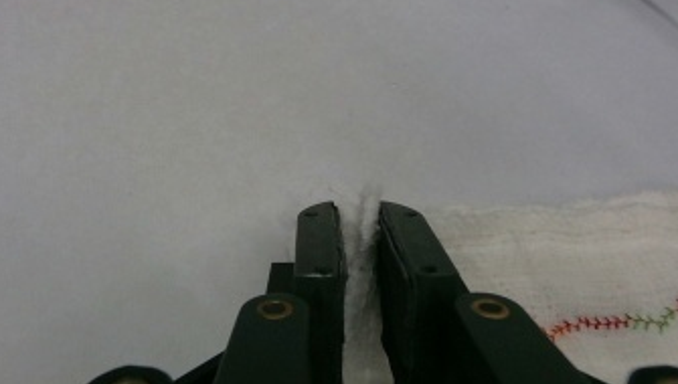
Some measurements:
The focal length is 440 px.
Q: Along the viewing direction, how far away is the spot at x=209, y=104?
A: Approximately 13.1 cm.
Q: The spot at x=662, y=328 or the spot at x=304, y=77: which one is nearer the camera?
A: The spot at x=662, y=328, I think.
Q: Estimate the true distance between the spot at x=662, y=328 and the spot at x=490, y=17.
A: About 11.7 cm, straight-line.
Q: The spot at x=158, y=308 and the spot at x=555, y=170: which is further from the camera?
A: The spot at x=555, y=170 is the more distant one.
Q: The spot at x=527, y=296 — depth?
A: Somewhere near 10.1 cm.
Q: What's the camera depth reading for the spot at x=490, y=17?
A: 16.6 cm, roughly.
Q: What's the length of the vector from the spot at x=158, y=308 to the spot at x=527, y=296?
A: 8.7 cm
